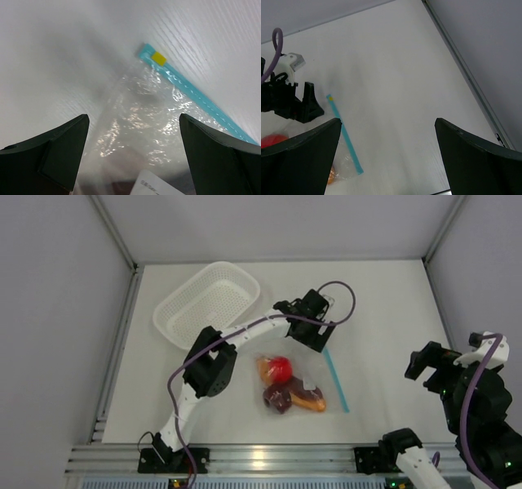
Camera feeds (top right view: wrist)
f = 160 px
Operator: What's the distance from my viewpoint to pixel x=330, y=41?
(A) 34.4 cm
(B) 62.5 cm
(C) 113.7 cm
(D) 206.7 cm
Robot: B
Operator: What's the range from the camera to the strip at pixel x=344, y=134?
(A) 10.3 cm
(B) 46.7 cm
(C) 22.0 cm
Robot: B
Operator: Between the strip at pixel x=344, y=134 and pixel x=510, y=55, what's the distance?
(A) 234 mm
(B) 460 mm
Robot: B
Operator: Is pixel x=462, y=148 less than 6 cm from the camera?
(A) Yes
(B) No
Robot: B
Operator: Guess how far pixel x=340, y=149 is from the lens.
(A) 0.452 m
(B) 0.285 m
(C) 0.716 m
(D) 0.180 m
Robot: A
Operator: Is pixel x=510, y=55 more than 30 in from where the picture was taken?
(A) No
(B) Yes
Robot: A
